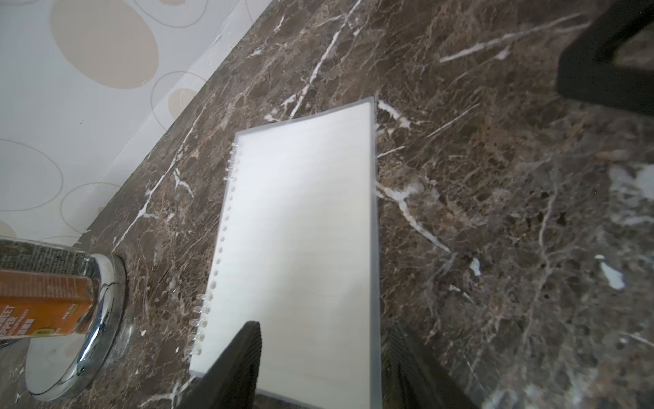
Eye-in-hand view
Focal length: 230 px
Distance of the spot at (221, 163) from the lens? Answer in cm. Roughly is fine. Roughly 27 centimeters
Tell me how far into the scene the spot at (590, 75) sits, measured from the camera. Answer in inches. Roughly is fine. Roughly 3 inches
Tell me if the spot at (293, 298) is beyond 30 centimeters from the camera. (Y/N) N
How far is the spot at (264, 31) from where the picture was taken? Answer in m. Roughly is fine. Roughly 0.33 meters
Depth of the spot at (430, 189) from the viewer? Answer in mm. Roughly 156 millimeters
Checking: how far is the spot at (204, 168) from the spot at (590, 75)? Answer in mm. Roughly 311 millimeters
